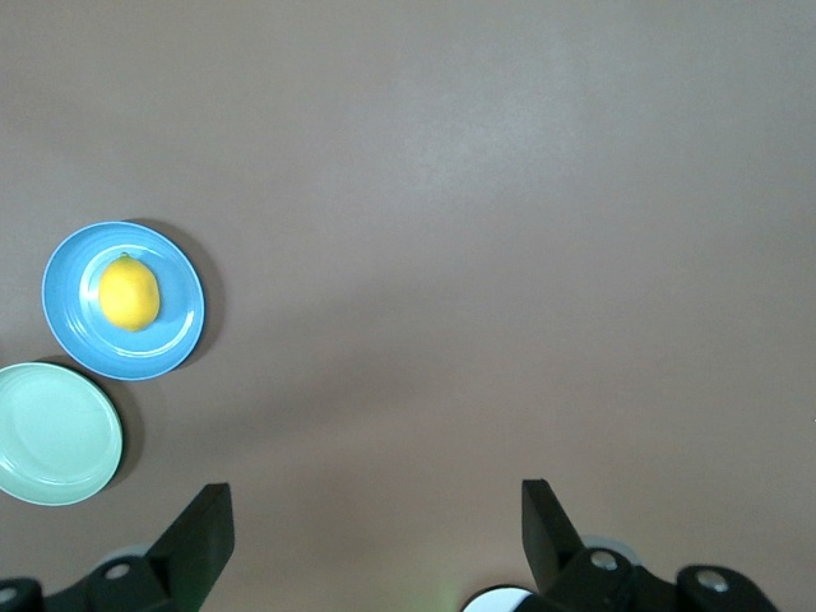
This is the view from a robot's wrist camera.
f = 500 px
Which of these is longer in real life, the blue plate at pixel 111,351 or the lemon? The blue plate
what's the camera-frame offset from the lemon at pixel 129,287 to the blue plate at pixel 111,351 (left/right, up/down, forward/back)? 60mm left, 78mm down, 65mm forward
